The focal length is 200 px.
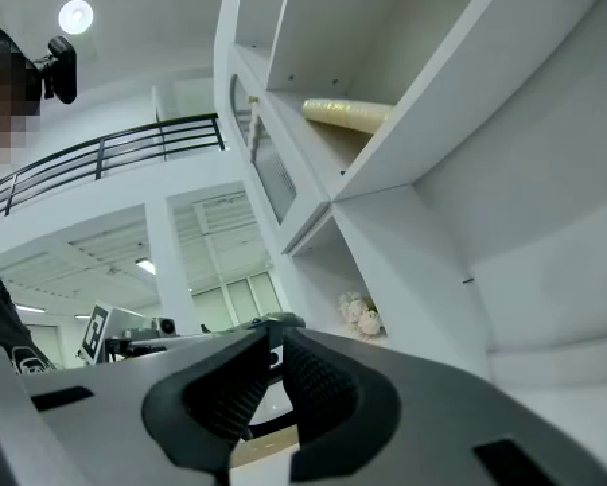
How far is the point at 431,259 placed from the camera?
36.8 centimetres

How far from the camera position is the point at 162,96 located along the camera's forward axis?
2.644 meters

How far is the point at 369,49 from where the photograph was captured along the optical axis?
0.368 meters

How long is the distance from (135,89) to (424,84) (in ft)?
14.743

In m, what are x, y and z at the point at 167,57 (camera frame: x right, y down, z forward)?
(-2.167, -3.101, 2.102)

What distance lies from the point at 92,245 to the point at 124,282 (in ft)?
5.153

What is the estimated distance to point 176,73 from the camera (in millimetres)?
2433

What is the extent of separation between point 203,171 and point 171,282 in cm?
116.2

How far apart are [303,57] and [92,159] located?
2.971 meters

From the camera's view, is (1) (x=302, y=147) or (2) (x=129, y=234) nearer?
(1) (x=302, y=147)

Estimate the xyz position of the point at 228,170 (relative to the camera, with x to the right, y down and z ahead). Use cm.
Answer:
(-79.4, -77.6, 197.1)

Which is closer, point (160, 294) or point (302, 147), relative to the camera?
point (302, 147)

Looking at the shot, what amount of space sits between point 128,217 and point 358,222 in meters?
2.309

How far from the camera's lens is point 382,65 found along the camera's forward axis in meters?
0.369

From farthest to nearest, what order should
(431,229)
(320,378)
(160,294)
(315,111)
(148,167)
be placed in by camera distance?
(148,167) > (160,294) > (431,229) > (315,111) > (320,378)

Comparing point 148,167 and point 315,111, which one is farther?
point 148,167

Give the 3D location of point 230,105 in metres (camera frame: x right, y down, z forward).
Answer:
(-0.281, -0.555, 0.675)

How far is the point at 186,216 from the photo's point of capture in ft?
7.837

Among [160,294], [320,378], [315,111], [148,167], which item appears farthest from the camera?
[148,167]

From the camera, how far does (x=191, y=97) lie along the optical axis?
2.965m

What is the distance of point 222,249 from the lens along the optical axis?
3708mm

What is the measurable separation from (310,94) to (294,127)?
15.2cm

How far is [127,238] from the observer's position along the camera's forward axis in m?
2.300
